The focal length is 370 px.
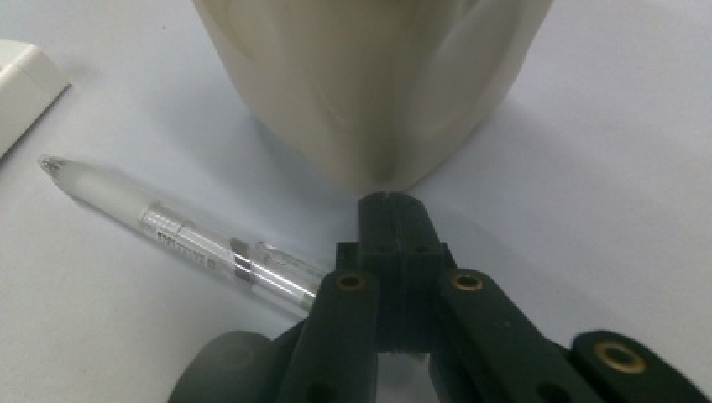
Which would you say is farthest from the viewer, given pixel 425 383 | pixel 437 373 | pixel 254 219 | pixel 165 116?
pixel 165 116

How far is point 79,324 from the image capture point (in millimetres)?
109

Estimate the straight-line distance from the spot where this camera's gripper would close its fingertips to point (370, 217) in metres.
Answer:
0.026

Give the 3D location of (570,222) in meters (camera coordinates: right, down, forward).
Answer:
(0.069, 0.007, 0.116)

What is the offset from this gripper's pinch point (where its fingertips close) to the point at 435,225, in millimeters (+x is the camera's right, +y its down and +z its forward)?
(17, 2, 6)

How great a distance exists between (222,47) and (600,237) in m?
0.128

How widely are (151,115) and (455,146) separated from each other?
0.119 m

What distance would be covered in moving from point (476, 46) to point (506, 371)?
0.210 feet

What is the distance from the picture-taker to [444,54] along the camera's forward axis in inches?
2.86

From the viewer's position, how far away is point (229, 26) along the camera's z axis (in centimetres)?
8.9

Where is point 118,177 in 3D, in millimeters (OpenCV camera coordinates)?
(-87, -9, 133)

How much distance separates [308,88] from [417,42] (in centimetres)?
2.7

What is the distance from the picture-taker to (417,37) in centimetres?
6.4

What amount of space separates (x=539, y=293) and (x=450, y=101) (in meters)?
0.062

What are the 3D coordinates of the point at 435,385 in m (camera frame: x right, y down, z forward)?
(0.016, 0.037, 0.073)

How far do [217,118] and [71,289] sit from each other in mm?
76

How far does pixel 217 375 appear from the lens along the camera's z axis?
0.052m

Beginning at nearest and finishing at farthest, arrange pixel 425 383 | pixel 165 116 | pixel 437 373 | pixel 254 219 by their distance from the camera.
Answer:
pixel 437 373 → pixel 425 383 → pixel 254 219 → pixel 165 116

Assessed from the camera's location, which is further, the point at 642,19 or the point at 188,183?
the point at 642,19

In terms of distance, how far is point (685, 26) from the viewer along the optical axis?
0.154 m

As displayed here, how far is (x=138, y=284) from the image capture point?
114 mm

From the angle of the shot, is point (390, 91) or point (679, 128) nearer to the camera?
point (390, 91)

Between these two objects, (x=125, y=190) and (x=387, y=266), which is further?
(x=125, y=190)

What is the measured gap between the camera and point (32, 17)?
18.0cm

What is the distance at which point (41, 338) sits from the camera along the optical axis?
0.108 metres

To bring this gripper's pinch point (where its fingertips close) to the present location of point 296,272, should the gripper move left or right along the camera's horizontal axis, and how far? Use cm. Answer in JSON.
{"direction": "left", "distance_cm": 2.6}

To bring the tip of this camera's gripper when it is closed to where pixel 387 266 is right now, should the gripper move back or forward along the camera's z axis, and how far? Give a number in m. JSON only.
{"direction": "back", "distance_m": 0.038}
